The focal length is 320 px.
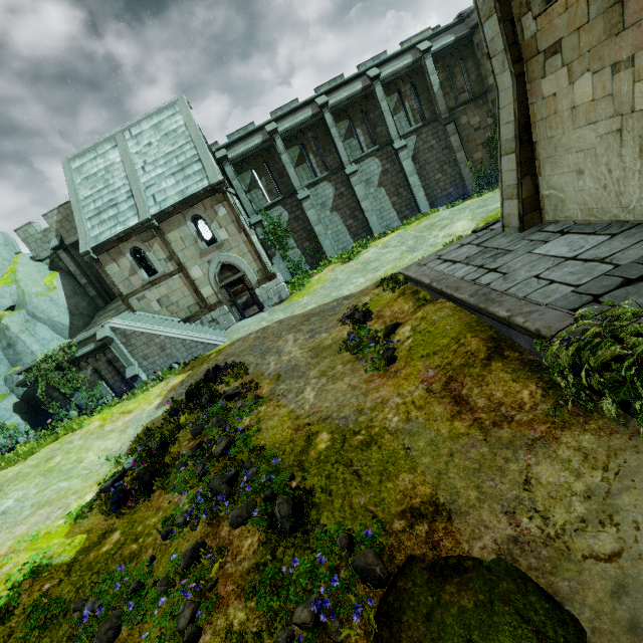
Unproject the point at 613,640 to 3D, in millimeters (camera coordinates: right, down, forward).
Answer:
(2408, 2632, 2652)

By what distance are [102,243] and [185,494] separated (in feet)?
53.1

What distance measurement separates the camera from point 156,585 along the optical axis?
5.36 meters

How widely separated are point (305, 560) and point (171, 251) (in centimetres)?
1785

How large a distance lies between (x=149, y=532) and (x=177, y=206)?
15.9 metres

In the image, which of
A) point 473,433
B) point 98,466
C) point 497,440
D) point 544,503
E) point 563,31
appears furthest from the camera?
point 98,466

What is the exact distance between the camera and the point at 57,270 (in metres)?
22.4

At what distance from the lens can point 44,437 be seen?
13.4 m

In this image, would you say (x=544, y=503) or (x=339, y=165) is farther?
(x=339, y=165)

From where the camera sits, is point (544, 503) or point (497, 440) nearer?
point (544, 503)

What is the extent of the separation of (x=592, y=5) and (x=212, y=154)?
67.4 feet

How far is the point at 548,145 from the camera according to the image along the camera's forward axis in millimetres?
7582

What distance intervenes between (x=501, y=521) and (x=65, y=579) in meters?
7.91

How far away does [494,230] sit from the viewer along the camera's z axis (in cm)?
979

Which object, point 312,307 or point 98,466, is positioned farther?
point 312,307

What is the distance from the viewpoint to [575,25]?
6105mm

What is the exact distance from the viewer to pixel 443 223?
57.0ft

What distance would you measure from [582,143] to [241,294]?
60.9ft

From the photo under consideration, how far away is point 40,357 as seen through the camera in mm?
16531

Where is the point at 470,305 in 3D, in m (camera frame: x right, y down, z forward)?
(3.15, -0.33, 6.79)

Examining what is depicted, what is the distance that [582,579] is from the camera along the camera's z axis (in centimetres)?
309

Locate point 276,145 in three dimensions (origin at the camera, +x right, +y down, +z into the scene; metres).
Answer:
(-2.96, -11.69, 21.31)

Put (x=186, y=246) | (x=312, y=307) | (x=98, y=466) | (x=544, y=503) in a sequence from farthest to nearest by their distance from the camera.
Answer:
(x=186, y=246)
(x=312, y=307)
(x=98, y=466)
(x=544, y=503)
